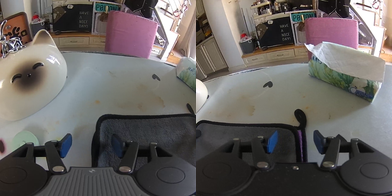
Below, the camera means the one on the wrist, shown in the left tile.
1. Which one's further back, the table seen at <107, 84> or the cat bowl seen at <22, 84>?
table
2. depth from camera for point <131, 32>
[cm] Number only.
128.7
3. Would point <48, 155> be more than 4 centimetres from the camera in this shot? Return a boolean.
true
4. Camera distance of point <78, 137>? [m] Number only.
0.165
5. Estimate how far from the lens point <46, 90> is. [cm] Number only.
16.8
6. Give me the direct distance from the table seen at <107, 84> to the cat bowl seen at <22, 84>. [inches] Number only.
6.5
